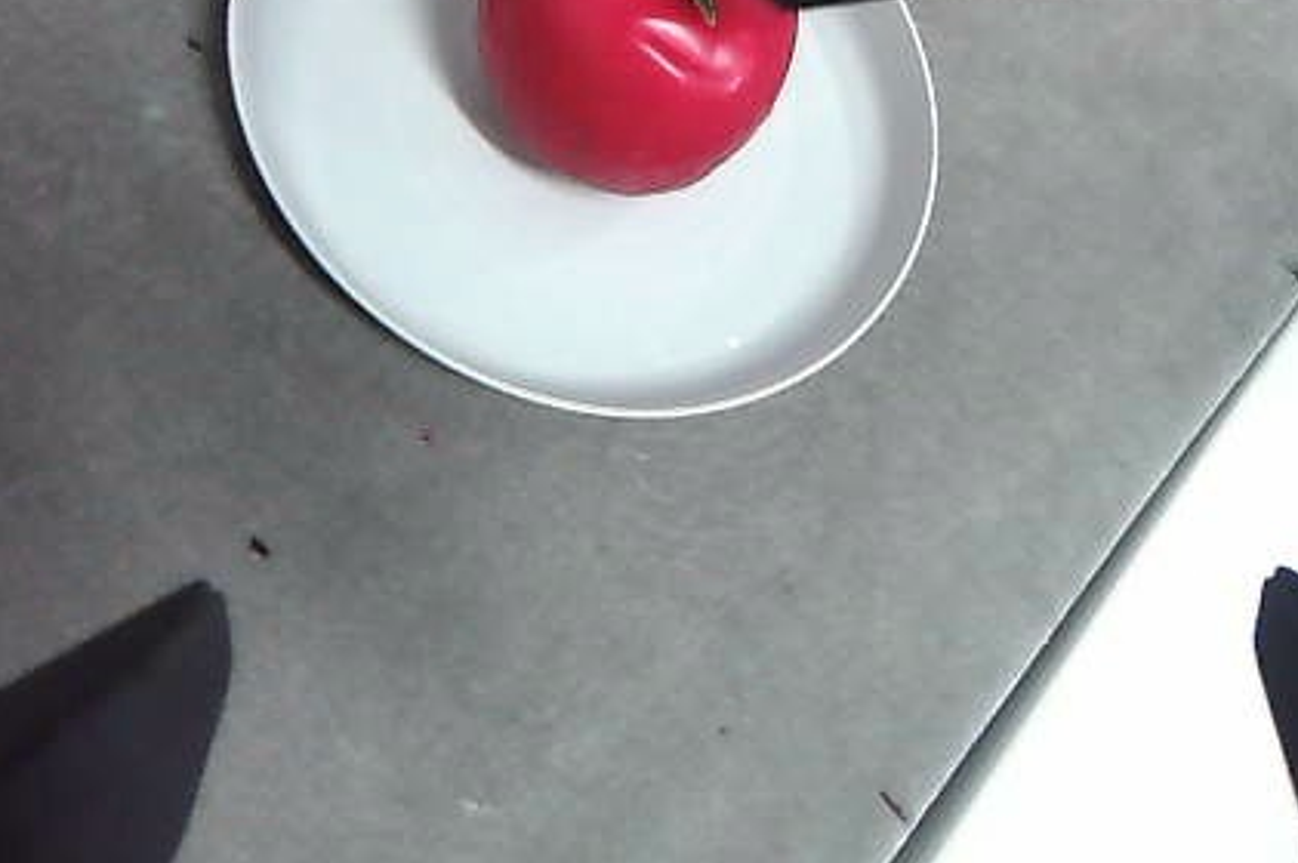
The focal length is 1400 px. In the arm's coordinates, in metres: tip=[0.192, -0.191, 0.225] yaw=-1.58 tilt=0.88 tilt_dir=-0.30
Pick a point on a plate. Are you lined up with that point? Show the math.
Plate: at (451, 245)
Going straight down, the gripper lands at: (445, 838)
Offset right in the picture ≈ -0.012 m
Offset up in the picture ≈ 0.133 m
Picture right, in the arm's axes = (cos(yaw), sin(yaw)) = (cos(-1.58), sin(-1.58)) = (-0.009, -1.000)
Picture up, in the arm's axes = (-sin(yaw), cos(yaw)) = (1.000, -0.009)
Move = offset right × picture right + offset up × picture up = -0.012 × (-0.009, -1.000) + 0.133 × (1.000, -0.009) = (0.133, 0.011) m
Target = tip + move = (0.192, -0.191) + (0.133, 0.011) = (0.325, -0.180) m
Distance to move = √(0.133² + 0.011²) = 0.133 m
Lined up (within 0.02 m)? 0.133 ≥ 0.02, so no
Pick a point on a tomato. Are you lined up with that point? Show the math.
Tomato: at (618, 44)
Going straight down, the gripper lands at: (445, 838)
Offset right in the picture ≈ 0.014 m
Offset up in the picture ≈ 0.158 m
Picture right, in the arm's axes = (cos(yaw), sin(yaw)) = (cos(-1.58), sin(-1.58)) = (-0.009, -1.000)
Picture up, in the arm's axes = (-sin(yaw), cos(yaw)) = (1.000, -0.009)
Move = offset right × picture right + offset up × picture up = 0.014 × (-0.009, -1.000) + 0.158 × (1.000, -0.009) = (0.158, -0.015) m
Target = tip + move = (0.192, -0.191) + (0.158, -0.015) = (0.350, -0.206) m
Distance to move = √(0.158² + (-0.015)²) = 0.159 m
Lined up (within 0.02 m)? 0.159 ≥ 0.02, so no
